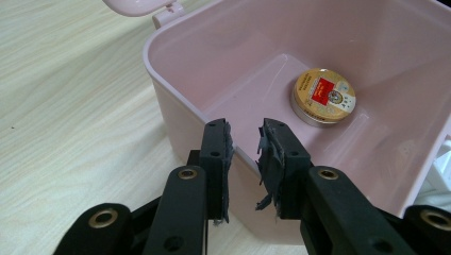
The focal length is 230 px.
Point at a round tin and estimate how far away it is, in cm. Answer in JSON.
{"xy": [323, 95], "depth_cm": 25.8}
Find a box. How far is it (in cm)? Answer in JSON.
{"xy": [228, 55], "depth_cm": 21.9}
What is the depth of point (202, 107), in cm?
25.5
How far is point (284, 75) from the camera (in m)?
0.29
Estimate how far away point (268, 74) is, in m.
0.29
